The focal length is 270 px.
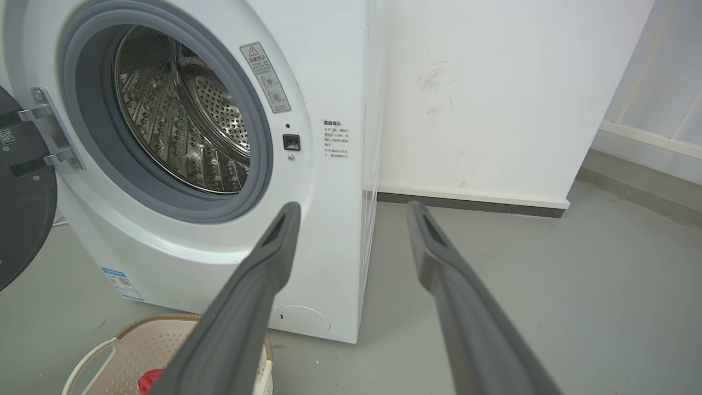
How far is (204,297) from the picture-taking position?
581 mm

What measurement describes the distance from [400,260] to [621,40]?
85.3 cm

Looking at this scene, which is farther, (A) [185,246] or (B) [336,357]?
(B) [336,357]

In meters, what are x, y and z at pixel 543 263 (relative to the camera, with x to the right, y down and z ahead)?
(0.595, 0.212, 0.800)

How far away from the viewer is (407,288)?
732 millimetres

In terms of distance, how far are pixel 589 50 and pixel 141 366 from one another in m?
1.303

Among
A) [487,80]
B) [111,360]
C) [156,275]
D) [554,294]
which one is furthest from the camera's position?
[487,80]

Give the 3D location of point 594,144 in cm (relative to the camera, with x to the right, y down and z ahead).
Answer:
(119.0, -23.6, 125.4)

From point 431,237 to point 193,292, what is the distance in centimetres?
64.2

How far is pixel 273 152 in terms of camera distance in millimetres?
375

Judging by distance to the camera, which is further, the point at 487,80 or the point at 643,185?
the point at 643,185

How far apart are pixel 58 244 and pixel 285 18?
1.162 m

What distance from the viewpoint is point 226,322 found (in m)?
0.061

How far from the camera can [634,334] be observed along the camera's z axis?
0.607 m

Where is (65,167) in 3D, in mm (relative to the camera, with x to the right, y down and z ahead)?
(-496, -46, 451)

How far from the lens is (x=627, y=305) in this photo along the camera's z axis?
672 mm

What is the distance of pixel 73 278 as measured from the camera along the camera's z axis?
75.1 centimetres

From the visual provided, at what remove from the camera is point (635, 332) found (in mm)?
611

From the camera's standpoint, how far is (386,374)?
1.804 ft

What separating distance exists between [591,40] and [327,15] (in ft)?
2.744

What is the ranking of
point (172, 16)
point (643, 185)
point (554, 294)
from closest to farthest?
point (172, 16) < point (554, 294) < point (643, 185)

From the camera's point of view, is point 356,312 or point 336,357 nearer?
point 356,312

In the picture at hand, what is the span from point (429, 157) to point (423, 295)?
0.476m
